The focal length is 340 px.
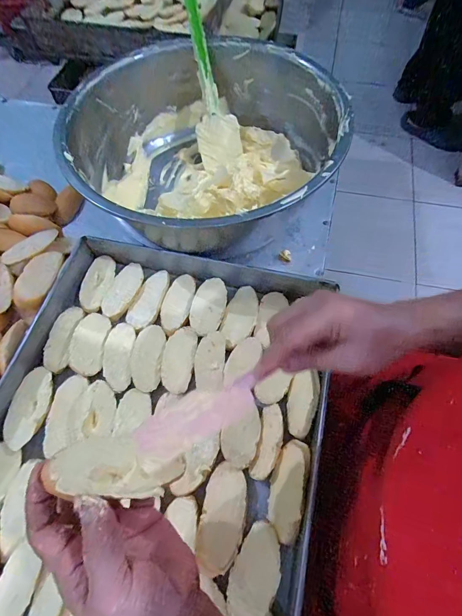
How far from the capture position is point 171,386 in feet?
1.32

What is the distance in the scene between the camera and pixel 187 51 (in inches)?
20.88

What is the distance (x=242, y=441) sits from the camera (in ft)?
1.23

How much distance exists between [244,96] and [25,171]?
43.1 centimetres

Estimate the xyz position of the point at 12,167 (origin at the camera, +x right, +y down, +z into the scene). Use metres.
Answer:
(-0.419, -0.269, 0.643)

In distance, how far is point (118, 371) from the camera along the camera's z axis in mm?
413

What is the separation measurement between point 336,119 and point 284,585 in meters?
0.54

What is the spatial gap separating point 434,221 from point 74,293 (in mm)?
1489

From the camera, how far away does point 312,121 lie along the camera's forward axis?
519mm

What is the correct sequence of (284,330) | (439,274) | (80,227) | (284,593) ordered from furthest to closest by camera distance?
(439,274) → (80,227) → (284,593) → (284,330)

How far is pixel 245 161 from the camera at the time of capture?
48.4 cm

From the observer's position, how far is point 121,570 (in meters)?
0.20

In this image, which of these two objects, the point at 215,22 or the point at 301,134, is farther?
the point at 215,22

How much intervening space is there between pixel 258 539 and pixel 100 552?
0.19m

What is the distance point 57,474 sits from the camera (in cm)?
21.5

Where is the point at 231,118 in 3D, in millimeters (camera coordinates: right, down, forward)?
(0, -314, 556)

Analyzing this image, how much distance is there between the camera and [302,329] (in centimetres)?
25.9

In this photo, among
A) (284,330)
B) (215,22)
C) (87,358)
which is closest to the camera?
(284,330)

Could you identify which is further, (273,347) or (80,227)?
(80,227)

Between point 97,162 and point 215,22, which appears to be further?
point 215,22

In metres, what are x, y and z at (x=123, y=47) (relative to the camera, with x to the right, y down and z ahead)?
(-0.206, -0.499, 0.642)

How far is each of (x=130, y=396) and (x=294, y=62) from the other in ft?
1.75

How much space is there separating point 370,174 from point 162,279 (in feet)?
3.95
